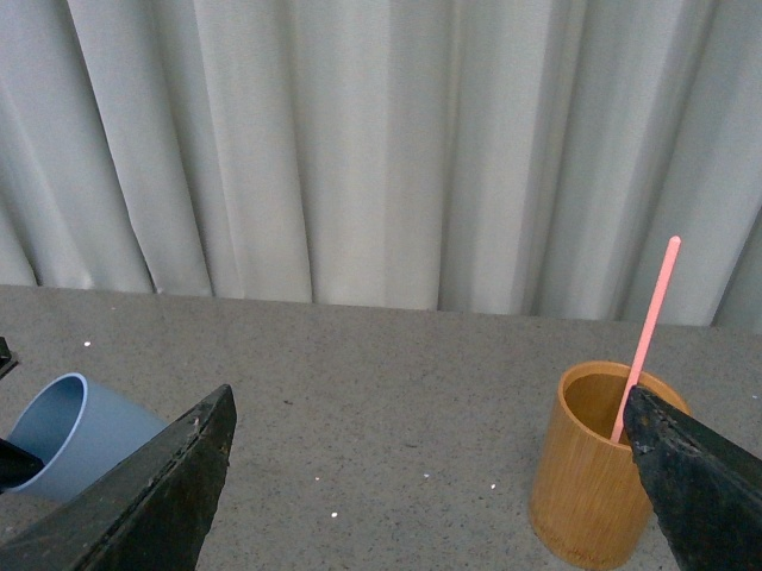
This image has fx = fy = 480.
(1) If the blue cup at (80, 427) were knocked directly away from the coral-pink chopstick at (673, 246), would it slide toward the right or left edge of the picture? Answer in JSON.
Solution: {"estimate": "left"}
(2) From the camera's perspective, is 'to the left of the blue cup at (80, 427)' a wrong description of where the coral-pink chopstick at (673, 246) is? Answer in JSON.
Solution: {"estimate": "yes"}
(3) If objects in the photo were listed from top to bottom, which of the coral-pink chopstick at (673, 246) or the blue cup at (80, 427) would come later? Answer in JSON.
Solution: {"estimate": "the blue cup"}
(4) In a coordinate system for this image where y increases upward, would the blue cup at (80, 427) get a higher y value than the coral-pink chopstick at (673, 246)? Answer in JSON.
Solution: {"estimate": "no"}
